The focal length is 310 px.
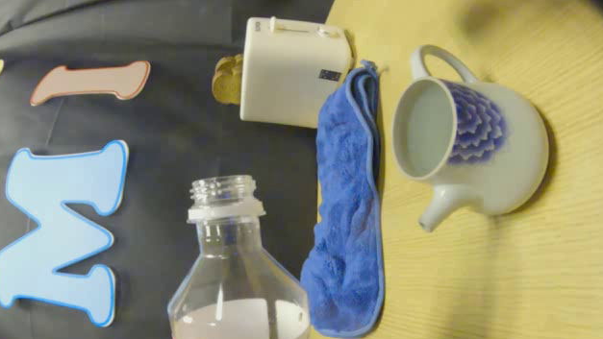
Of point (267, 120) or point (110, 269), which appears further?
point (267, 120)

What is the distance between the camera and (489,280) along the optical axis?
6.52 inches

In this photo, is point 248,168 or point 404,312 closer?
point 404,312

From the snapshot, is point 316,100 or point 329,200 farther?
point 316,100

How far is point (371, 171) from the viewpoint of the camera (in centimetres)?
34.7

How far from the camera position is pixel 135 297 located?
0.44 meters

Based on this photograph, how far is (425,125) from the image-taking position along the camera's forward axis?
163 millimetres

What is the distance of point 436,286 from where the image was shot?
217mm

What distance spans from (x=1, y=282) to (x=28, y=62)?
0.73m

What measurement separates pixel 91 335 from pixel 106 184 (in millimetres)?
336

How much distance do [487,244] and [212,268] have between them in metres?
0.18

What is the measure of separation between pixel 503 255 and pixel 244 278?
0.544 feet

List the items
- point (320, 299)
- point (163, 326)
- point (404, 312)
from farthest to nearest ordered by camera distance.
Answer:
point (163, 326) > point (320, 299) > point (404, 312)

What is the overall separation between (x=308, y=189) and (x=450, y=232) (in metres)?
0.39

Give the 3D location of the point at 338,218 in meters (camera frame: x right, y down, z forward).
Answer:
(0.047, 0.069, 0.386)

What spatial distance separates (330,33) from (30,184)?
67.4cm

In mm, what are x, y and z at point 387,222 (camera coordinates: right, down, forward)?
(94, 60, 323)

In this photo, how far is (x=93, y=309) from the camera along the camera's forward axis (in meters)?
0.40

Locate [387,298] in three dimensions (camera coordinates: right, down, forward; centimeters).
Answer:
(9.3, 14.0, 27.9)

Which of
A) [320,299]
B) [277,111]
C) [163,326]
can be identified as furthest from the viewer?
[277,111]

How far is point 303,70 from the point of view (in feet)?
1.57

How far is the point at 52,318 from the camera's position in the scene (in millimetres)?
372

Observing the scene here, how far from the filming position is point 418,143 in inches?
6.61
